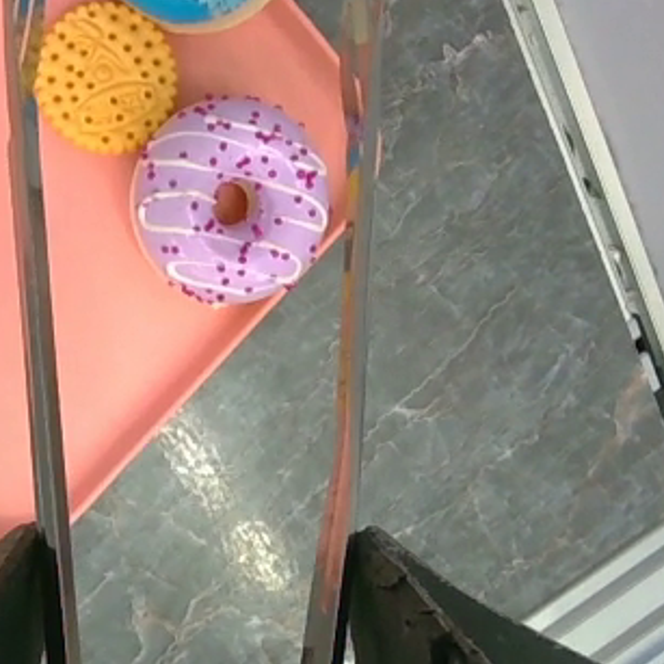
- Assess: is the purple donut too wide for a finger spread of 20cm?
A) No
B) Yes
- A
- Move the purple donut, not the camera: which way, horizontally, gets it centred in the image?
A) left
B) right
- B
